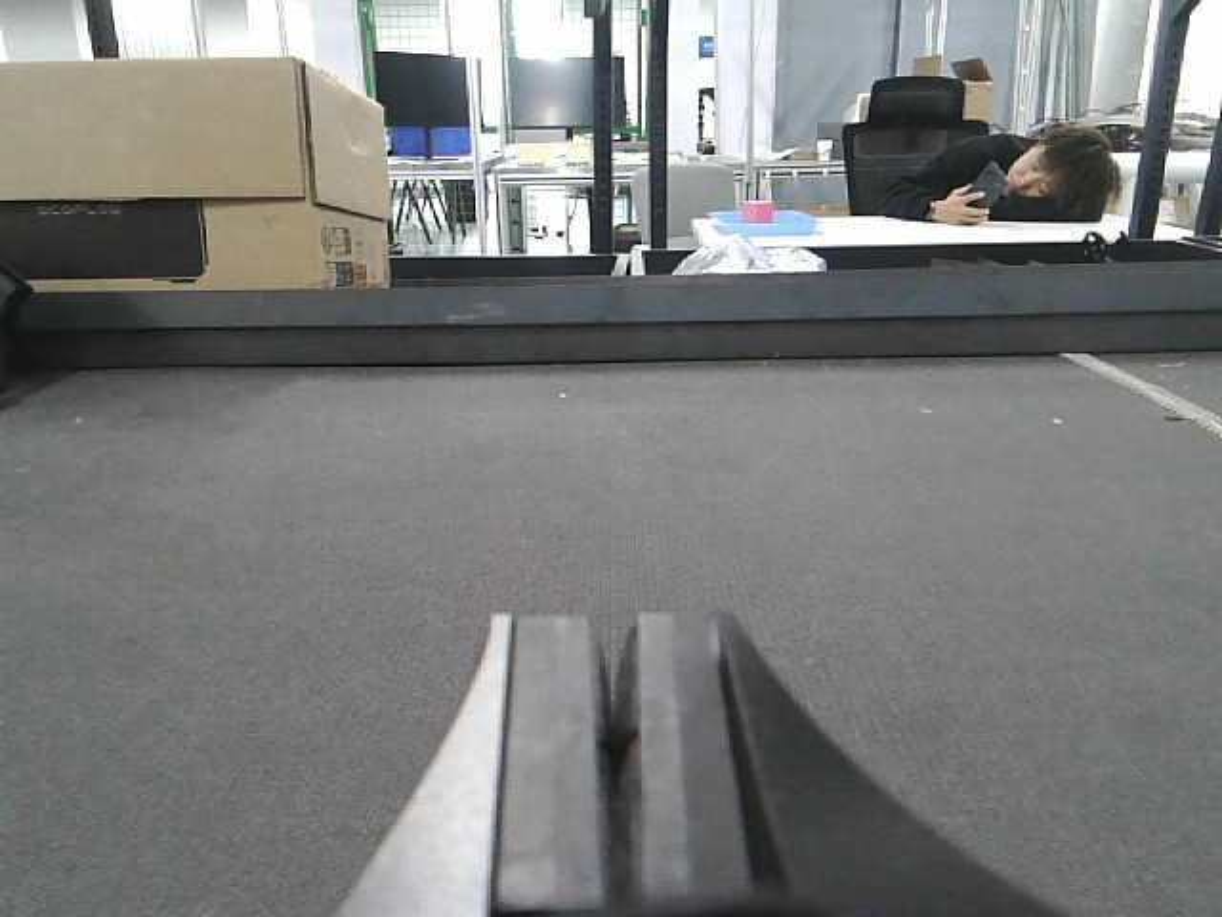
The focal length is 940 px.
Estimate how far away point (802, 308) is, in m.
0.880
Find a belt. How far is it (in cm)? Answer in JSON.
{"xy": [573, 478], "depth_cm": 62.3}
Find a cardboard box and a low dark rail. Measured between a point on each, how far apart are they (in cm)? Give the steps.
Cardboard box: pixel (184, 172), depth ≈ 88.8 cm
Low dark rail: pixel (611, 318), depth ≈ 89.0 cm
Offset across the image ≈ 42.0 cm
Depth offset = 89.0 − 88.8 = 0.2 cm
Total distance = √(offset across the image² + depth offset²) = √(42.0² + 0.2²) = 42.0 cm
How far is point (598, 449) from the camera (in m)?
0.678
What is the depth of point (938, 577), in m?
0.483
